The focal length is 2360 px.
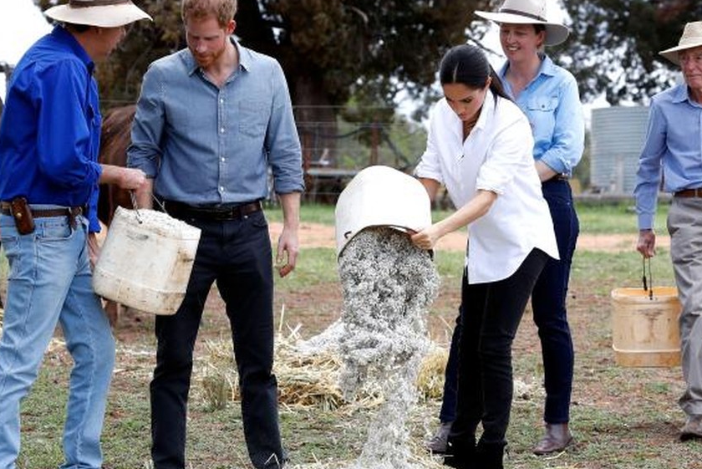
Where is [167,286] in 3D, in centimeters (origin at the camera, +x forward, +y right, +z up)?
(815, -63, -18)

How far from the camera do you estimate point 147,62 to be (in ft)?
160

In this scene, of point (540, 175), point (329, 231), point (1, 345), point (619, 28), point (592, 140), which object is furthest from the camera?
point (619, 28)

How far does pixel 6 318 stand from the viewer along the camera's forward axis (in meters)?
8.08

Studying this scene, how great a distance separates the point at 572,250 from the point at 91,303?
274 cm

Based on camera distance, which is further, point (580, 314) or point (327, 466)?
point (580, 314)

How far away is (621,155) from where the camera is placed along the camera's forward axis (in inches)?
1967

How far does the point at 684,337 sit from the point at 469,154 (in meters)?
2.52

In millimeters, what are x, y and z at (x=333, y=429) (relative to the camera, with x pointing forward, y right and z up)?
(11069, -80, -914)

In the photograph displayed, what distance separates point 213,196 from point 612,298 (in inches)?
125

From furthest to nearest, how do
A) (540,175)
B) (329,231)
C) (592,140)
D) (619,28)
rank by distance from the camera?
(619,28) → (592,140) → (329,231) → (540,175)

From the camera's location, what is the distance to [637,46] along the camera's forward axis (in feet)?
202

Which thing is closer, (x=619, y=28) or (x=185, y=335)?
(x=185, y=335)

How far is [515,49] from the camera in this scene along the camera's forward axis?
10280 mm

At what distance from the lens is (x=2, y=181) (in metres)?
8.10

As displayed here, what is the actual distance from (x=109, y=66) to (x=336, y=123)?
4.81 meters

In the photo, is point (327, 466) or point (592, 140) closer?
point (327, 466)

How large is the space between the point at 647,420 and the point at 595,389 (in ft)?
4.83

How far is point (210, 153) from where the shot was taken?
28.7 ft

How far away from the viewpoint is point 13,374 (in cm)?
801

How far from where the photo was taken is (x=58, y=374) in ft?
44.2

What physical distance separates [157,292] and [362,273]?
0.72 meters

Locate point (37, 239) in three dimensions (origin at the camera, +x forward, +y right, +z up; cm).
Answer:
(805, -107, -2)
